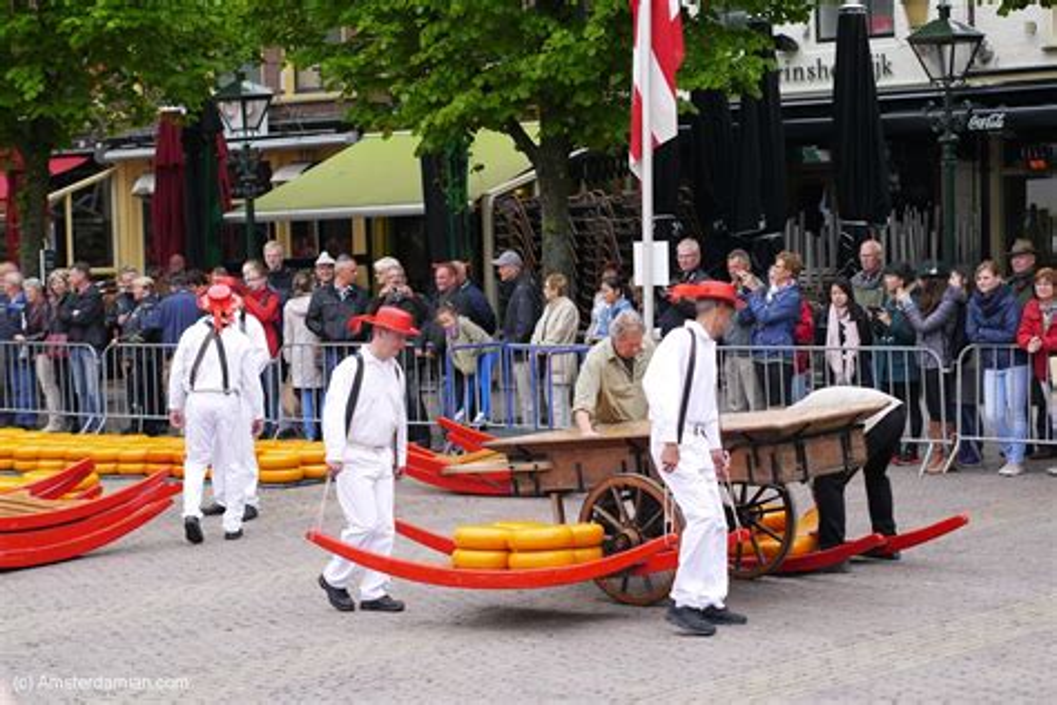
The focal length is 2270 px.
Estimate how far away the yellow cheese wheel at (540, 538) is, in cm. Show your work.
Endpoints: (508, 540), (571, 536)
Physical size ≈ 34.1 cm
Size in the image = √((571 − 508)² + (540 − 536)²) = 63 px
Depth = focal length × physical size / size in the image = 2270 × 34.1 / 63 = 1228.7 cm
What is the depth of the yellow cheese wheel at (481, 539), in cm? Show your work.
Endpoints: (453, 537), (509, 539)
Physical size ≈ 30.3 cm
Size in the image = √((509 − 453)² + (539 − 537)²) = 56 px
Depth = focal length × physical size / size in the image = 2270 × 30.3 / 56 = 1228.2 cm
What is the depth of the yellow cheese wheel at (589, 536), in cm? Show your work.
Endpoints: (571, 534), (604, 534)
Physical size ≈ 18.0 cm
Size in the image = 604 − 571 = 33 px
Depth = focal length × physical size / size in the image = 2270 × 18.0 / 33 = 1238.2 cm
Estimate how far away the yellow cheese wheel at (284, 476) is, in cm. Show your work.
Endpoints: (259, 478), (303, 474)
Physical size ≈ 36.6 cm
Size in the image = √((303 − 259)² + (478 − 474)²) = 44 px
Depth = focal length × physical size / size in the image = 2270 × 36.6 / 44 = 1888.2 cm
